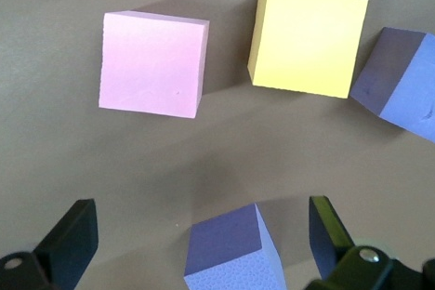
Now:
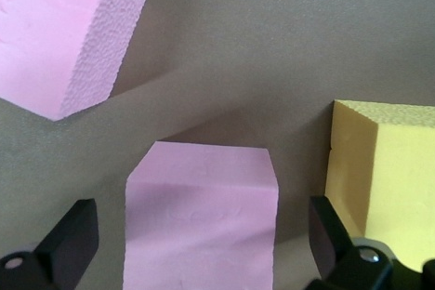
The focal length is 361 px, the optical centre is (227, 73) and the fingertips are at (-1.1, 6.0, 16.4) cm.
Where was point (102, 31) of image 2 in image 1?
out of view
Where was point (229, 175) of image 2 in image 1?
[174, 21]
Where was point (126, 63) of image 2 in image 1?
out of view
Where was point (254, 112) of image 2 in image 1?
out of view
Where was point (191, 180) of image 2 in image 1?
[147, 19]
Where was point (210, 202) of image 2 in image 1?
[160, 31]
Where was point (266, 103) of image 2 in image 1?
out of view
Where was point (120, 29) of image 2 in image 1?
out of view
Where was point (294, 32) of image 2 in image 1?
out of view
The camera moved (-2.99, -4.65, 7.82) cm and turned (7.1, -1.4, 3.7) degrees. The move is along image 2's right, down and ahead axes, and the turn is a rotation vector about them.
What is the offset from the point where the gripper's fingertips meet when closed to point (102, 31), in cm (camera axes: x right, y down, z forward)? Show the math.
Match in image 1: out of view, so can't triangulate
Depth ≈ 15.2 cm
Right of the camera = (x − centre x) × depth ÷ focal length = (102 − 227) × 15.2 ÷ 361 = -5.3 cm
Down from the camera = (y − centre y) × depth ÷ focal length = (31 − 73) × 15.2 ÷ 361 = -1.8 cm
Offset = (right, down, depth) − fingertips = (-5.3, -1.8, 15.2) − (-1.1, 6.0, 16.4) = (-4.2, -7.8, -1.2) cm
Between the fingers? no
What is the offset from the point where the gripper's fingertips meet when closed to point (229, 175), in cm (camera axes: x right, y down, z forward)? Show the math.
Match in image 1: (174, 21)
Lens distortion: small
Corrected for the turn = (174, 21) rotated by (-7.1, 1.4, -3.7) degrees = (182, 69)
Shift in y = 69 − 175 = -106 px
Pixels from centre = 69 − 73 = -4 px
Depth = (focal length × move down − pixels from centre × move ahead) ÷ shift = (361 × (-4.65) − (-4) × 7.82) ÷ (-106) = (-1678.65 − (-31.28)) ÷ (-106) = -1647.37 ÷ (-106) = 15.5 cm
Right of the camera = (x − centre x) × depth ÷ focal length = (229 − 227) × 15.5 ÷ 361 = 0.1 cm
Down from the camera = (y − centre y) × depth ÷ focal length = (175 − 73) × 15.5 ÷ 361 = 4.4 cm
Offset = (right, down, depth) − fingertips = (0.1, 4.4, 15.5) − (-1.1, 6.0, 16.4) = (1.2, -1.6, -0.9) cm
Between the fingers? maybe
